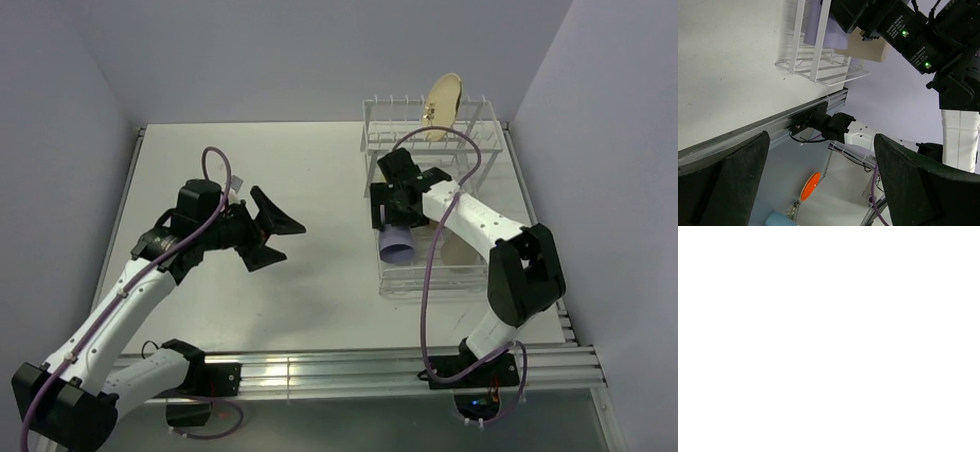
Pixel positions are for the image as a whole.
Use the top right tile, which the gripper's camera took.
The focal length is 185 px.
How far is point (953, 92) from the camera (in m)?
0.268
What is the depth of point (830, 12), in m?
0.304
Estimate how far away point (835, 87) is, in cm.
73.5
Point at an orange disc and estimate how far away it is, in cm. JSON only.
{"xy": [810, 186], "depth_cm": 88.8}
